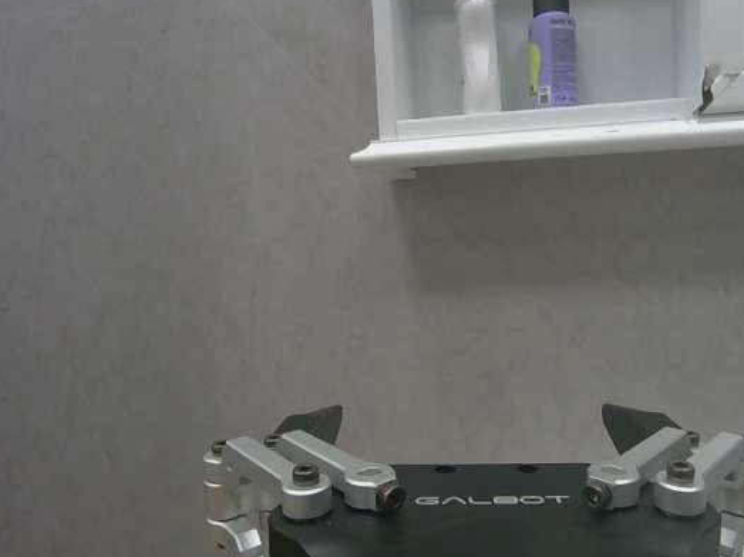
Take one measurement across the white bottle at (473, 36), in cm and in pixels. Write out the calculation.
Actual size: about 3.2 cm
Endpoints: (460, 37), (496, 35)
Apparent size = sqrt((496 - 460)^2 + (37 - 35)^2) = 36 px
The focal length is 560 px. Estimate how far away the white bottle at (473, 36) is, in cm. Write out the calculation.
Depth = focal length * actual size / apparent size = 560 * 3.2 / 36 = 49.8 cm
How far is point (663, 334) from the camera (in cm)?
55.9
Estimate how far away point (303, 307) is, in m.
0.622
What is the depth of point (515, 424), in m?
0.594
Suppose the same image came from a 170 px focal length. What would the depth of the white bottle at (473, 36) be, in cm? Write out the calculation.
Depth = focal length * actual size / apparent size = 170 * 3.2 / 36 = 15.1 cm
